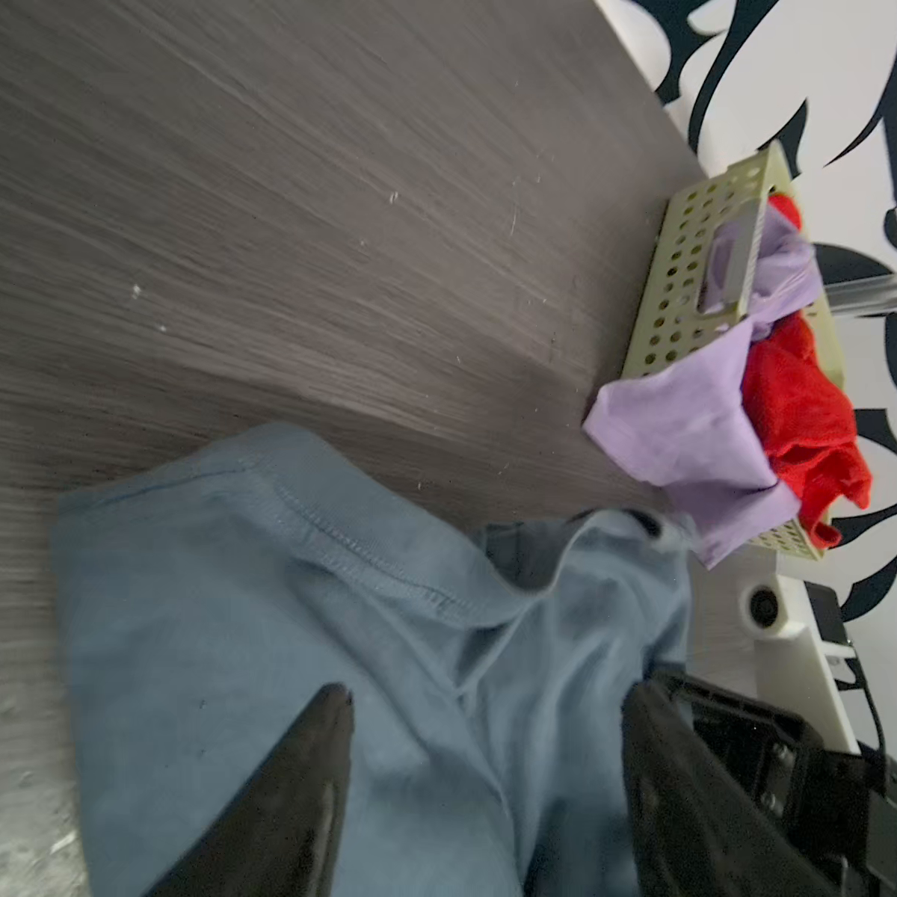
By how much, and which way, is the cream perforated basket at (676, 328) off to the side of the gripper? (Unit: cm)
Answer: 14.1 centimetres right.
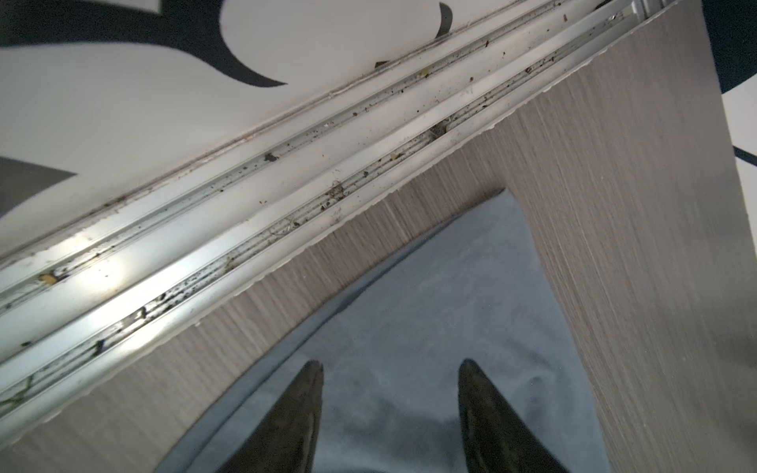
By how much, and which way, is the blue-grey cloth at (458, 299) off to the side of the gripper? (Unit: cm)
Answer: 4.6 centimetres right.
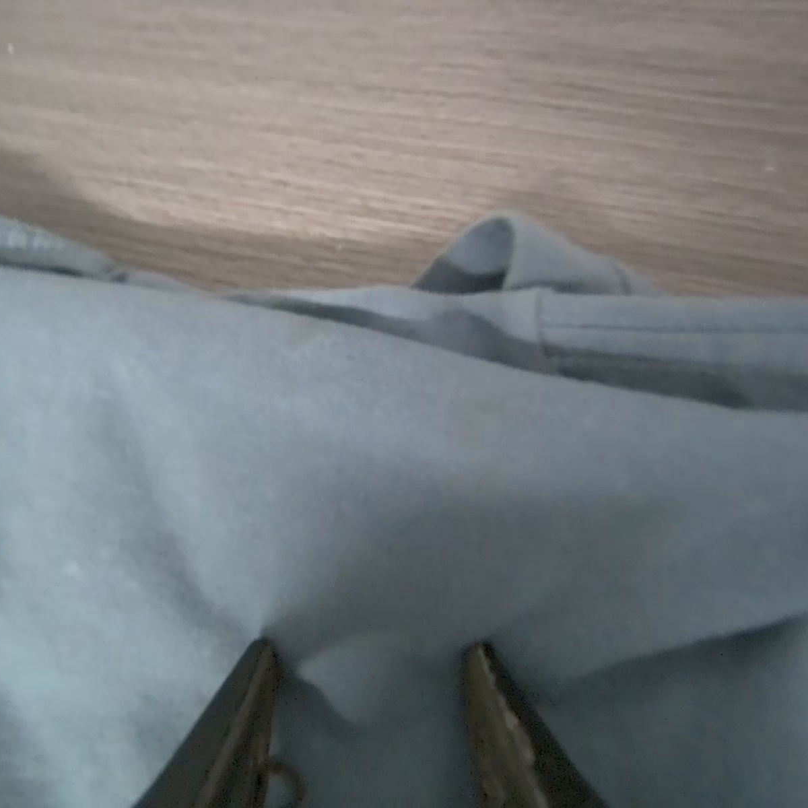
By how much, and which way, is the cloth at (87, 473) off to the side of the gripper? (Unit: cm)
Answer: 6.2 centimetres left.
